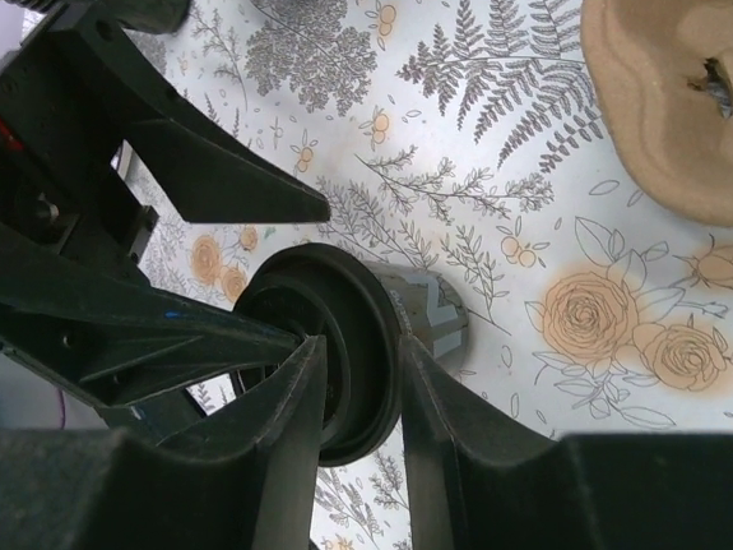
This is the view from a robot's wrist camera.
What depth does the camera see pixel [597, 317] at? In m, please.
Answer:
The camera is 0.223 m from pixel [597, 317].
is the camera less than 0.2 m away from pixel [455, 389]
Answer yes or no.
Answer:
Yes.
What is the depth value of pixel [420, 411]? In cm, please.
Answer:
Estimated at 9.1 cm.
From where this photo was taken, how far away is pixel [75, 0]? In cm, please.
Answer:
33.7 cm.
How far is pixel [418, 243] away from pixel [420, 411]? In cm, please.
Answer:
Somewhere around 19.4 cm.
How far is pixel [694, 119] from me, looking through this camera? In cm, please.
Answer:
15.9 cm from the camera.
